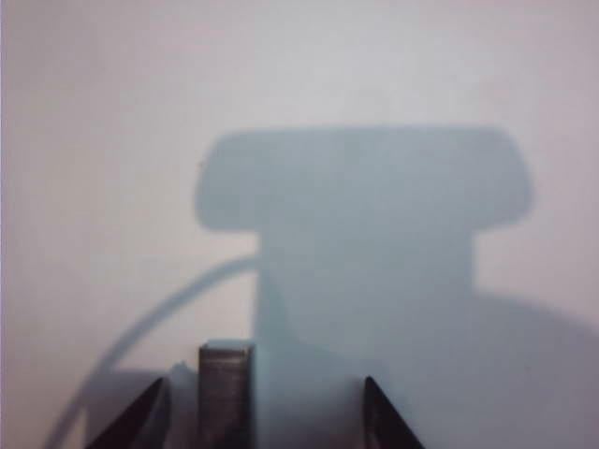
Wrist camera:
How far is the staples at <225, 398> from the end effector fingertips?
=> 0.4 inches
